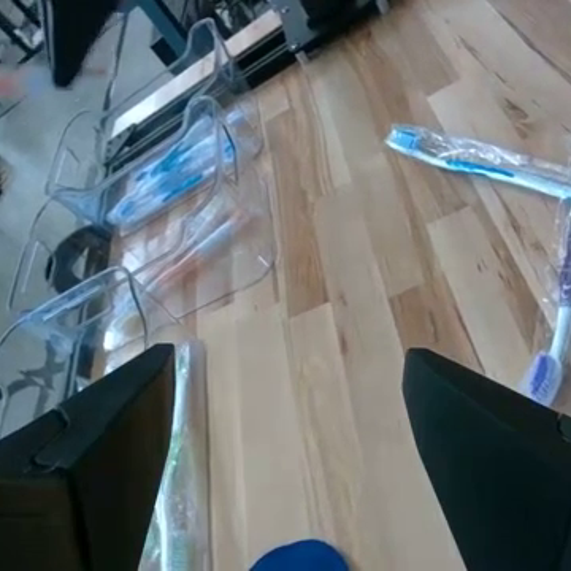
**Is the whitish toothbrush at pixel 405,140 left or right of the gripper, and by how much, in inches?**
Just about 5.1 inches to the right.

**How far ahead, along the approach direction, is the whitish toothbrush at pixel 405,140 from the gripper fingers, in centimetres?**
Roughly 37.9 centimetres.

